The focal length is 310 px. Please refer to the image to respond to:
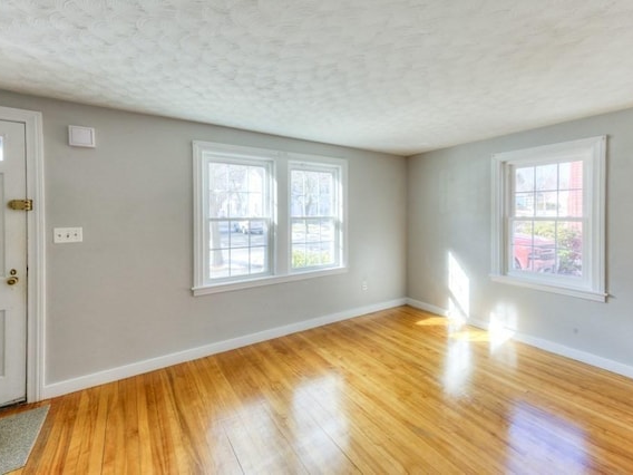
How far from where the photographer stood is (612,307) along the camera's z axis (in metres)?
2.76

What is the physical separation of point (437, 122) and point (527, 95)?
0.82 m

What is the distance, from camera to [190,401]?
241 cm

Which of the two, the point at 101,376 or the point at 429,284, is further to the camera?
the point at 429,284

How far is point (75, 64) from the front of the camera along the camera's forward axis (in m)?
1.94

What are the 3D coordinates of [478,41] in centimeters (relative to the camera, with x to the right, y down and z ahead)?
(89, -107, 166)

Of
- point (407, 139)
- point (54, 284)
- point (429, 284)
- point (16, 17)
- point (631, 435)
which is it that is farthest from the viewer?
point (429, 284)

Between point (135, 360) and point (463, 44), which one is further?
point (135, 360)

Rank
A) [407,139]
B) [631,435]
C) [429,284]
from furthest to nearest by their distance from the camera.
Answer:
[429,284], [407,139], [631,435]

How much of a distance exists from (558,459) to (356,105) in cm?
280

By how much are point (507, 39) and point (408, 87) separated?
0.72 metres

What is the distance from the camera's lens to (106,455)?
1.88 metres

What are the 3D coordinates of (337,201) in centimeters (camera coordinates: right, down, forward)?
(29, -49, 417)

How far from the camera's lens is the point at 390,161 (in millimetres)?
4600

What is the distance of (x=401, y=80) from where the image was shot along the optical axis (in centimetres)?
216

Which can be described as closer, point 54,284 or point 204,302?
point 54,284

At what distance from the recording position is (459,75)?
6.76 feet

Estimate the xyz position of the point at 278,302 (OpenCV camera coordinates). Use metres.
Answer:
(-0.45, 0.77, 3.66)

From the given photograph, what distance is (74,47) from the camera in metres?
1.76

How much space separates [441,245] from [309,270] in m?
1.92

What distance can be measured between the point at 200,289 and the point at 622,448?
11.1ft

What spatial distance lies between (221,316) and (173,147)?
69.3 inches

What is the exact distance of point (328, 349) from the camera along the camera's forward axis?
3.31 m
